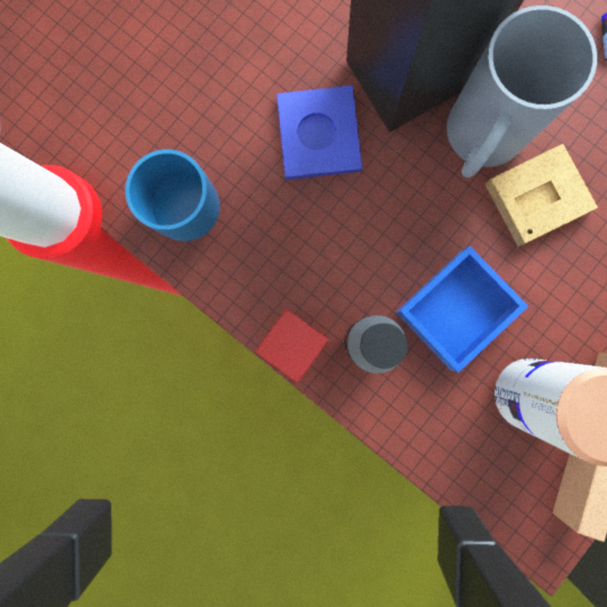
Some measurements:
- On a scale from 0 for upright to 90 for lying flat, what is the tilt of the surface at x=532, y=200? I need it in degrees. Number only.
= 90
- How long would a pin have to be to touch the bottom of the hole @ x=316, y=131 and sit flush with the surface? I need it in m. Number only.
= 0.005
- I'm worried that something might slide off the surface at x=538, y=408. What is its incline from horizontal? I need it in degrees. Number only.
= 90
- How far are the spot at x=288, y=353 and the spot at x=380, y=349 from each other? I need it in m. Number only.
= 0.112
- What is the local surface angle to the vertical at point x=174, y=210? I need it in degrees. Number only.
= 90
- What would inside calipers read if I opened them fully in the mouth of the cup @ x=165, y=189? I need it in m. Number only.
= 0.064
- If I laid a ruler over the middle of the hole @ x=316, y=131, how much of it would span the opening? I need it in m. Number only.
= 0.037
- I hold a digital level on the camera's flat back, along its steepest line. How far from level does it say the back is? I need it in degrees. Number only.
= 5
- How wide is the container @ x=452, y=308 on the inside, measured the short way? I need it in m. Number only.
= 0.064
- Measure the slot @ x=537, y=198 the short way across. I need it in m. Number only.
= 0.020
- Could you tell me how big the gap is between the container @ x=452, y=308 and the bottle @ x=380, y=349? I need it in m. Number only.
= 0.018
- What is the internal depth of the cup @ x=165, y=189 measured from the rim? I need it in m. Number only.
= 0.049
